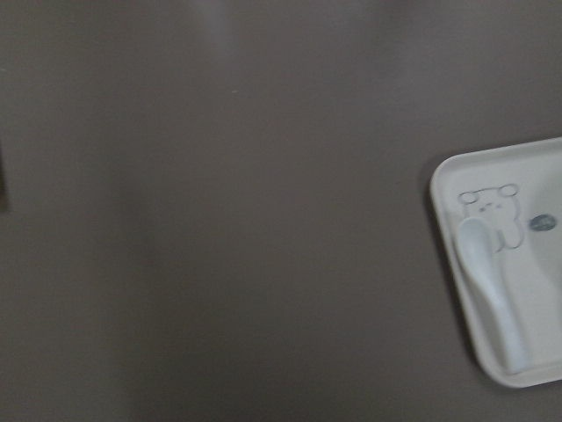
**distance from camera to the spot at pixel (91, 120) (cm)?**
Roughly 40.9 centimeters.

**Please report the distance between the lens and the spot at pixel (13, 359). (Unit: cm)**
Roughly 37.4 centimeters.

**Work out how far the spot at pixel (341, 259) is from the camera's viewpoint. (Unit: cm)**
Roughly 39.1 centimeters.

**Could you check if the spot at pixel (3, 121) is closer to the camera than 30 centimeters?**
No.

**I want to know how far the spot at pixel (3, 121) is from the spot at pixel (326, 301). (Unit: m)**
Roughly 0.367 meters.

